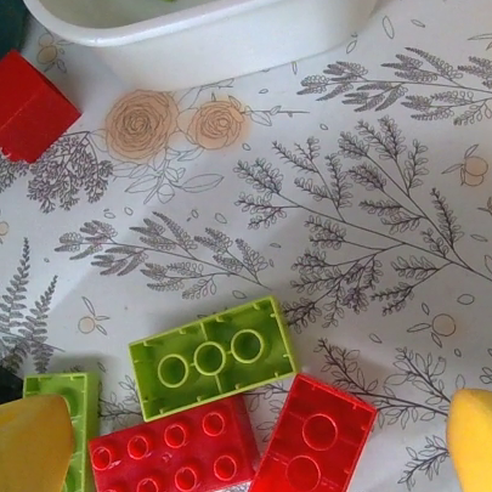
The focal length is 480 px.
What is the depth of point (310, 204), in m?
0.215
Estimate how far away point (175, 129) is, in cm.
23.9
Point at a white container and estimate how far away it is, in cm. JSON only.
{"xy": [205, 37], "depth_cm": 18.6}
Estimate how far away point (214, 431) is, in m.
0.179
